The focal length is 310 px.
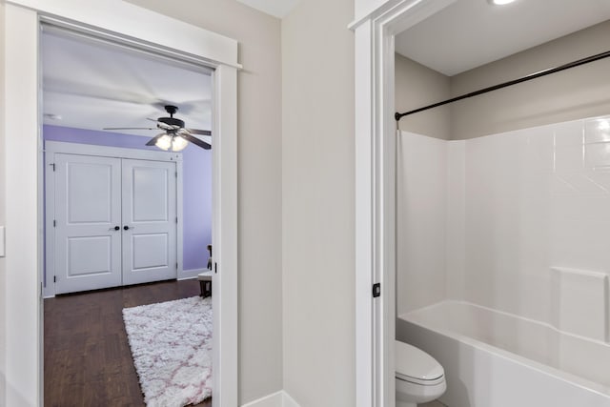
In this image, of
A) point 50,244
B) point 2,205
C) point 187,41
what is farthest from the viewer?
point 50,244

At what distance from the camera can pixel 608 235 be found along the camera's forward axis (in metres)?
1.94

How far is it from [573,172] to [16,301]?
122 inches

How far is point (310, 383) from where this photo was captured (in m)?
1.70

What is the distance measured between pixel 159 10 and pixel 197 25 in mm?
183

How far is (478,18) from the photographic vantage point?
1.91 m

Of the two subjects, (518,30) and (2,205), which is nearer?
(2,205)

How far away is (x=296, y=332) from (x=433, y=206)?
1.49 m

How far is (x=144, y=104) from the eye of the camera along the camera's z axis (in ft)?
11.8

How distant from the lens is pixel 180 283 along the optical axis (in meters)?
5.16

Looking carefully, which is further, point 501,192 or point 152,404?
point 501,192

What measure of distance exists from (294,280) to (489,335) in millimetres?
1727

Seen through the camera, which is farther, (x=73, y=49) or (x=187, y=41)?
(x=73, y=49)

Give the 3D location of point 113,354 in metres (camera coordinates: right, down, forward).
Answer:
(-1.61, 1.27, 2.61)

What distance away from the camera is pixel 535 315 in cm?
224

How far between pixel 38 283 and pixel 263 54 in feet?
5.23

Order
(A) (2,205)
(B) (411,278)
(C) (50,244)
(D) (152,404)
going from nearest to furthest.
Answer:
(A) (2,205) → (D) (152,404) → (B) (411,278) → (C) (50,244)

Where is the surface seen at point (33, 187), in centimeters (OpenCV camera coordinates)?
(-110, -7, 126)

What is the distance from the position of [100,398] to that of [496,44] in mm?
3611

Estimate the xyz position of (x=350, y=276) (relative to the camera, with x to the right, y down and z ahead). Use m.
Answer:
(0.21, 0.35, 1.46)

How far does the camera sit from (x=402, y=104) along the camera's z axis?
2.35 meters

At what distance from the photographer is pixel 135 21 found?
1450mm

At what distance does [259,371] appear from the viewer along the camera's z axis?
1819 millimetres
